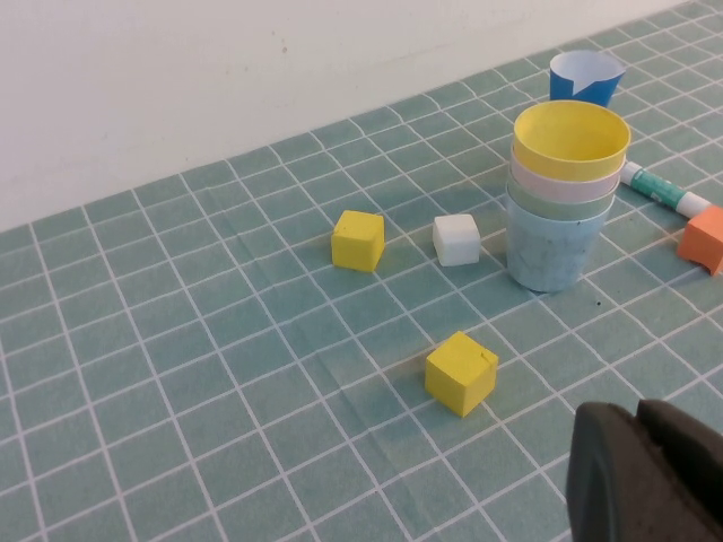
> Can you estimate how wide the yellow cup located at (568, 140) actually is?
0.077 m
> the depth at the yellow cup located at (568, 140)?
0.507 m
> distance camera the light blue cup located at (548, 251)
0.512 m
